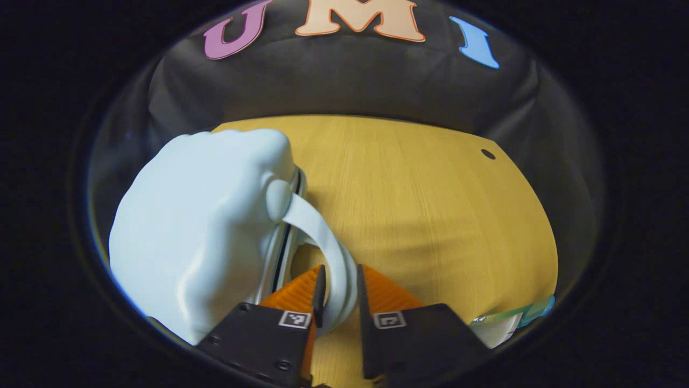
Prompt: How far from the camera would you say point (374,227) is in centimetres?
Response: Its depth is about 24.6 centimetres.

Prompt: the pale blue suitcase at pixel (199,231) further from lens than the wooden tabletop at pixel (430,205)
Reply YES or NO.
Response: NO.

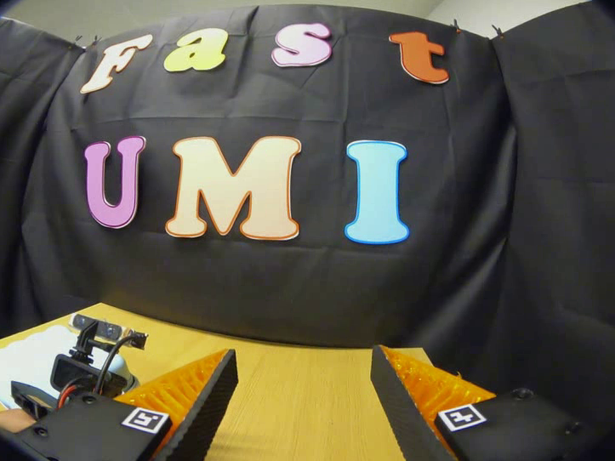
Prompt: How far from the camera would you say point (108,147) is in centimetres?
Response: Its depth is about 68.1 centimetres.

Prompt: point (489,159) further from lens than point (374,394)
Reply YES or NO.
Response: YES.

